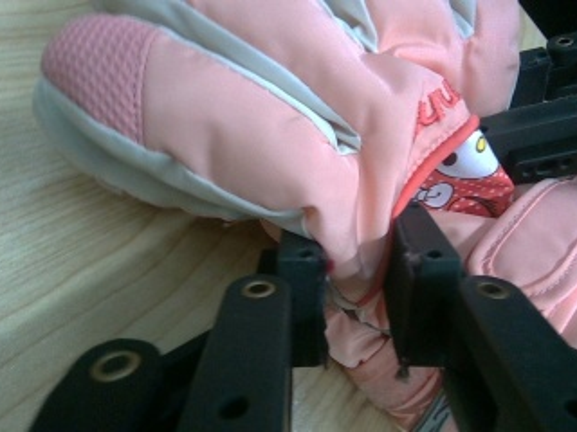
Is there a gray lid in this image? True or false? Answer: false
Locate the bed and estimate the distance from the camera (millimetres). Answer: I don't see the bed anywhere in the frame.
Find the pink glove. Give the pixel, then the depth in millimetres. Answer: (294, 116), 77 millimetres
